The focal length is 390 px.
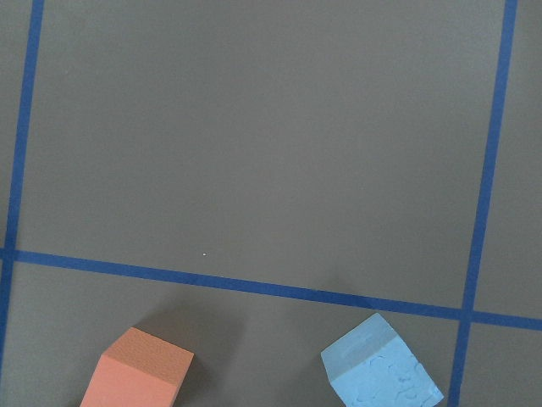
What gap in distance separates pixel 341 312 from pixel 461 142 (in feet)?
0.580

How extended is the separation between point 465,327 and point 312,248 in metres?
0.149

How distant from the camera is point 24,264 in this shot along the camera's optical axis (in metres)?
0.338

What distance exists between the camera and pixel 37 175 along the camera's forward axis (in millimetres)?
335

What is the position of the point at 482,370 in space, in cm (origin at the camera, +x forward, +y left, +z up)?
(34.1, -18.4, -14.4)

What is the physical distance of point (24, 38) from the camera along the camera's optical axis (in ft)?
1.084

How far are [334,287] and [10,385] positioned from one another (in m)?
0.296

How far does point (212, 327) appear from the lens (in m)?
0.340

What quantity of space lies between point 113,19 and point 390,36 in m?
0.233

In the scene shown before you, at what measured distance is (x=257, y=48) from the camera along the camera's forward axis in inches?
13.00

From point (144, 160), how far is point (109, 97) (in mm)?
61

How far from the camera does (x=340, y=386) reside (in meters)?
0.282

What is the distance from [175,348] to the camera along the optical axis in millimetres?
336

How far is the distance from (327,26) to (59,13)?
22.6 centimetres

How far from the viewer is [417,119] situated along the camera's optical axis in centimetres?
33.2

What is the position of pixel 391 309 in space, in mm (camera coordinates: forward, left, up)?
(339, -104, -90)

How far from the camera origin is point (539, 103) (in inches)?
13.07

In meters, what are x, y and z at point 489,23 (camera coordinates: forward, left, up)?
(0.329, -0.184, 0.153)
